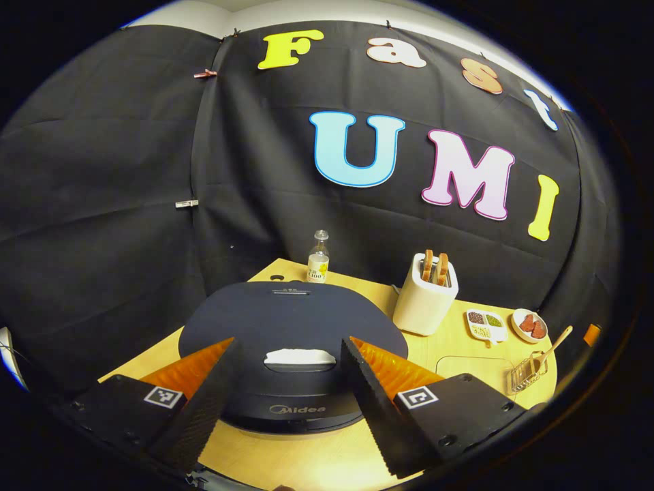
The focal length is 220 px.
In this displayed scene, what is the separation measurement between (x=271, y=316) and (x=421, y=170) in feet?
2.16

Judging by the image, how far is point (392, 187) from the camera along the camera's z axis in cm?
65.7

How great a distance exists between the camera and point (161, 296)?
2.269 feet

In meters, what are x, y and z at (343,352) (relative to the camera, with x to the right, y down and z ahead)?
(0.014, 0.085, 0.136)

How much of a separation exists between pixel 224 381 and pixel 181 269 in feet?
2.95

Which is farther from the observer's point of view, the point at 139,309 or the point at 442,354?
the point at 139,309

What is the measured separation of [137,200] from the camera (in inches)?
21.04

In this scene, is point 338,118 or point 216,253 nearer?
point 338,118

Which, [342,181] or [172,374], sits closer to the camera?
[172,374]

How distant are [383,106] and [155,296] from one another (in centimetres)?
118.6

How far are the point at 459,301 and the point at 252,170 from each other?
0.93 meters

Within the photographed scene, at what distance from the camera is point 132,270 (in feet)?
1.82

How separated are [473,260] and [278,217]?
74.1 cm

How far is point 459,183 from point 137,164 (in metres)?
1.10

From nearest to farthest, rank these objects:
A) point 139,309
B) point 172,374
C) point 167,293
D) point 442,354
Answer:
point 172,374, point 442,354, point 139,309, point 167,293

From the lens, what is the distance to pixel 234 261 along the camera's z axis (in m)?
0.88

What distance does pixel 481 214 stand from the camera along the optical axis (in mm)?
594

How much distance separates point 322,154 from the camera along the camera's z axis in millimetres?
683

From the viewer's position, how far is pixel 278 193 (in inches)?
29.47

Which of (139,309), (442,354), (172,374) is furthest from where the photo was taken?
(139,309)

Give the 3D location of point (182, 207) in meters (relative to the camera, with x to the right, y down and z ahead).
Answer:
(-0.587, -0.183, 0.737)

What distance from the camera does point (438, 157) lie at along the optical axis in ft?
1.92

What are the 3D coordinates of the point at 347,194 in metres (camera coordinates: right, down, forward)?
(0.072, -0.193, 0.702)
